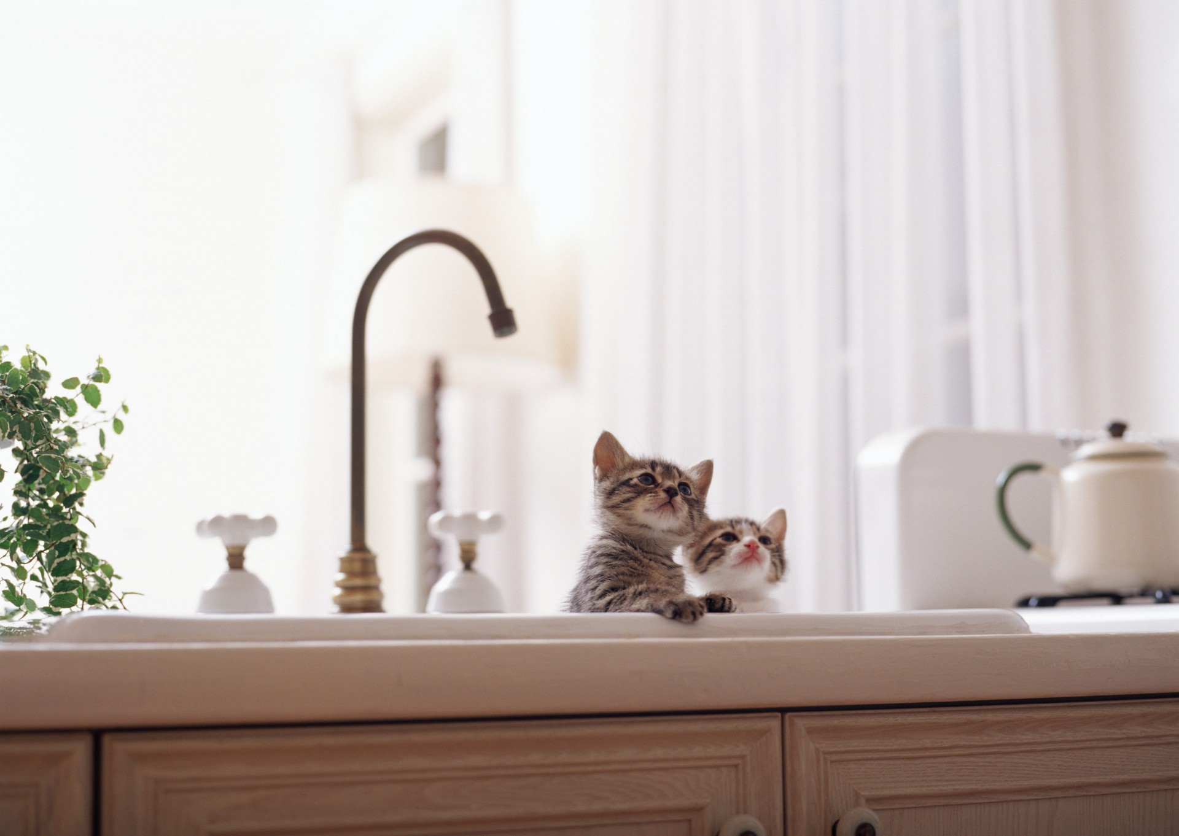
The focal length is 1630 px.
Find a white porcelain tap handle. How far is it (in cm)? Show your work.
Pixel: (237, 528)
Edges: (197, 530), (277, 526)
Span in pixels = √((277 - 197)² + (530 - 526)²) = 80 px
Actual span ≈ 7.0 cm
Distance from the camera = focal length × actual span / span in pixels = 1630 × 7.0 / 80 = 142.6 cm
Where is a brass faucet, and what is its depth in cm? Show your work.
Pixel: (502, 325)
Edges: (339, 611), (446, 232)
Span in pixels = √((446 - 339)² + (611 - 232)²) = 394 px
Actual span ≈ 38.1 cm
Distance from the camera = focal length × actual span / span in pixels = 1630 × 38.1 / 394 = 157.6 cm
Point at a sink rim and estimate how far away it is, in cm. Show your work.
Pixel: (509, 623)
Edges: (43, 637), (1026, 623)
Span in pixels = √((1026 - 43)² + (637 - 623)²) = 983 px
Actual span ≈ 68.8 cm
Distance from the camera = focal length × actual span / span in pixels = 1630 × 68.8 / 983 = 114.1 cm
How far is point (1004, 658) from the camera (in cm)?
118.8
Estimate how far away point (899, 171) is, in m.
2.10
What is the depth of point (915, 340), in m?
2.06
